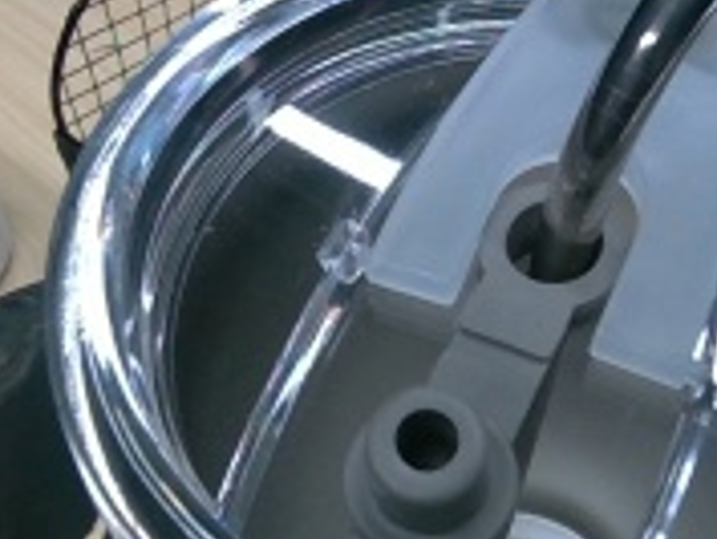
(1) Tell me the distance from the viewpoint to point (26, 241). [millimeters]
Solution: 468
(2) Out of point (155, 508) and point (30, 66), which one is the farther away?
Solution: point (30, 66)
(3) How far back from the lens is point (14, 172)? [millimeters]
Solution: 497
